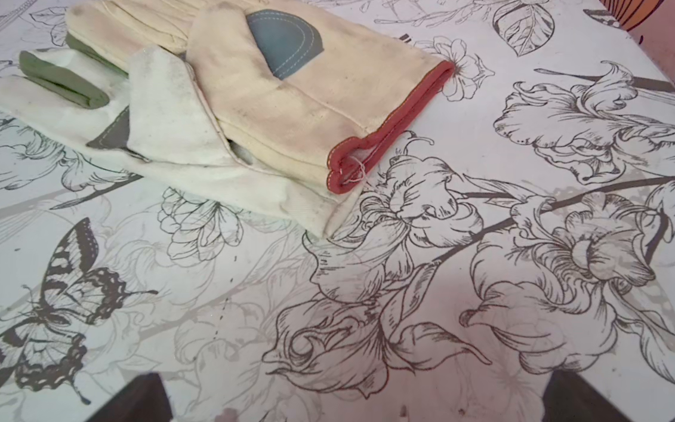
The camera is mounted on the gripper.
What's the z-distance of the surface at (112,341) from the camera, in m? about 0.188 meters
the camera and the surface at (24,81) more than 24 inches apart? nope
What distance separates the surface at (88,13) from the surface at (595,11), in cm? about 37.5 centimeters
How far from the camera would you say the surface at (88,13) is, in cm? about 27.3 centimeters
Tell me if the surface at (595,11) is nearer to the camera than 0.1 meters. nope
